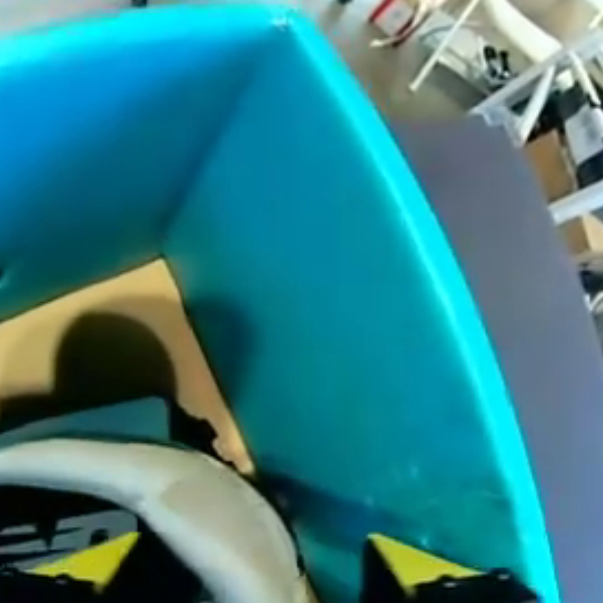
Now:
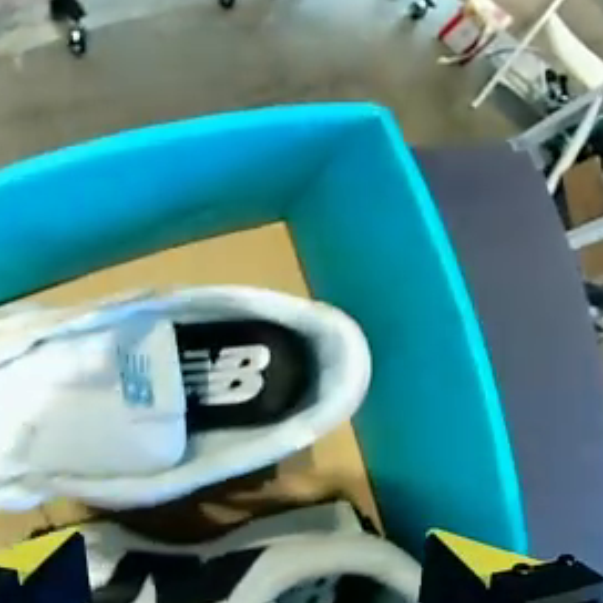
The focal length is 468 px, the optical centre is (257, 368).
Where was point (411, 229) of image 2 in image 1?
[385, 283]
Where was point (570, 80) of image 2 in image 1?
[512, 56]
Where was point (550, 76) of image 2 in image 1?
[490, 53]
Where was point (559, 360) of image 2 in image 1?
[564, 391]
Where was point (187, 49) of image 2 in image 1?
hidden
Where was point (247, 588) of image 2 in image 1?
out of view
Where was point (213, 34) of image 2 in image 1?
hidden
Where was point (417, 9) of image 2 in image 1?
out of view
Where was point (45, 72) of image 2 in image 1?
out of view
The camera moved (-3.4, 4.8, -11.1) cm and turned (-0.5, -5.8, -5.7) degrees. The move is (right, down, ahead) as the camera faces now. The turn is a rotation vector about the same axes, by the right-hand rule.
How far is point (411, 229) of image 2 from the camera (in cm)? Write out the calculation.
Same point in image 1: (385, 283)
Lens distortion: too large to triangulate
Depth ≈ 19.5 cm
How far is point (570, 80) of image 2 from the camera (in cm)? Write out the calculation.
Same point in image 1: (512, 56)
Lens distortion: too large to triangulate
Depth ≈ 150.2 cm
